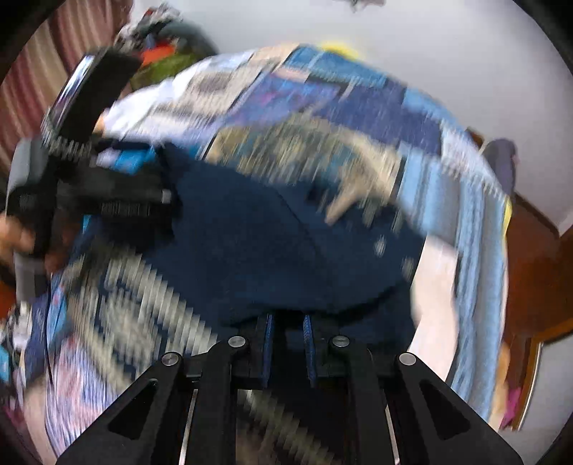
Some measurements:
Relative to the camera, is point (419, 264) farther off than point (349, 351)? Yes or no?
Yes.
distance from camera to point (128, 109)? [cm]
43.3 centimetres.
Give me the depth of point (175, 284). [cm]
13.1 centimetres.
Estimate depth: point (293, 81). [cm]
41.0 centimetres.
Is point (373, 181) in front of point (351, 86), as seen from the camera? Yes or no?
Yes.
